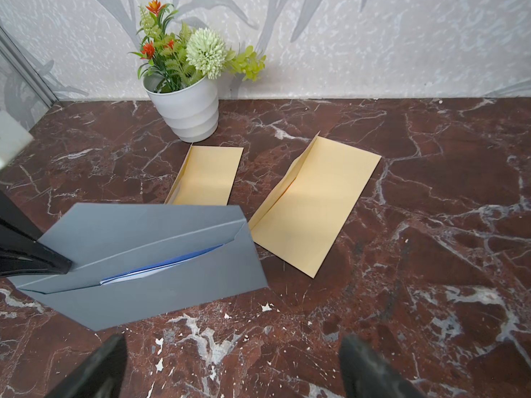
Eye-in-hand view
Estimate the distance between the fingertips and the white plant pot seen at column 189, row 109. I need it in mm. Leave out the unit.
388

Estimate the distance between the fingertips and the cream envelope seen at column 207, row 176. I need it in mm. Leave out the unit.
355

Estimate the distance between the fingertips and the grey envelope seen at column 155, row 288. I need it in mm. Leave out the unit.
182

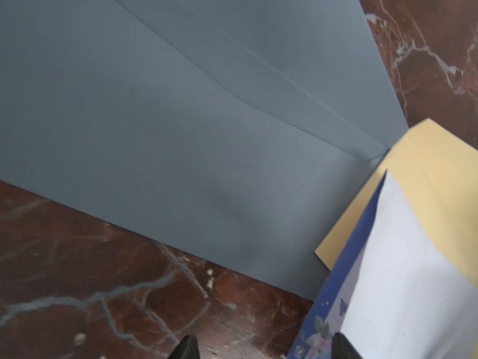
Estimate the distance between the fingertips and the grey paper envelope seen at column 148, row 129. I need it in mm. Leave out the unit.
106

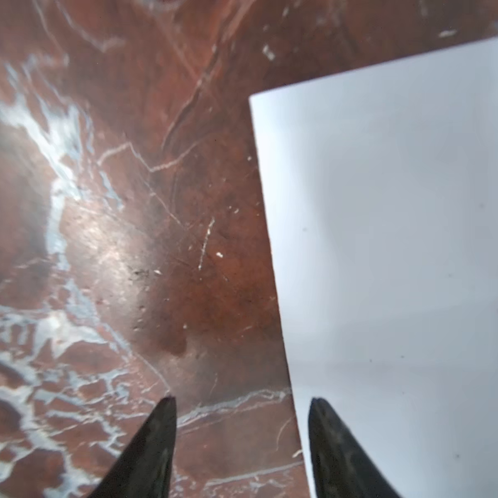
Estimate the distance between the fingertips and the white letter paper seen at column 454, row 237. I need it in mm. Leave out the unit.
104

